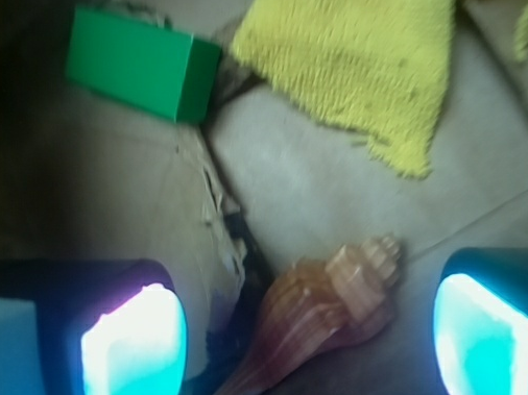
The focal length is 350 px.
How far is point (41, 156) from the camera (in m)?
0.149
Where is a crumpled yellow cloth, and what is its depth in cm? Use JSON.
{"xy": [384, 33], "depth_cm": 10.6}
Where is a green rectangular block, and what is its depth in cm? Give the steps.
Location: (144, 62)
Opposite edges: (126, 103), (154, 23)
Size in the image = √((154 − 126)² + (103 − 23)²) = 85 px
Physical size ≈ 3.0 cm
Depth = focal length × physical size / size in the image = 350 × 3.0 / 85 = 12.4 cm
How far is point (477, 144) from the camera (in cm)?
11.4
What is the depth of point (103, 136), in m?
0.144
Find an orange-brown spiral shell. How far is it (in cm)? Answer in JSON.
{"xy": [315, 314], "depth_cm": 9.0}
